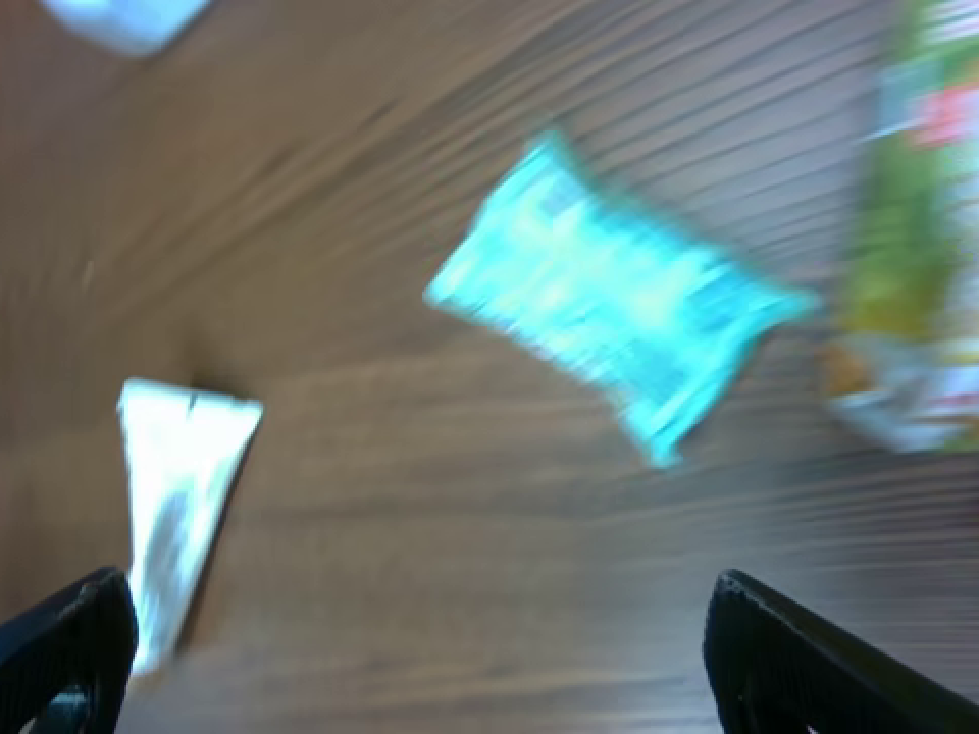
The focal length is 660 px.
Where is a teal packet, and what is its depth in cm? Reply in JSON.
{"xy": [574, 274], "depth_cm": 25.6}
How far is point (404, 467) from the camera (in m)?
0.34
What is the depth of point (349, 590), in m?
0.37
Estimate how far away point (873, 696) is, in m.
0.06
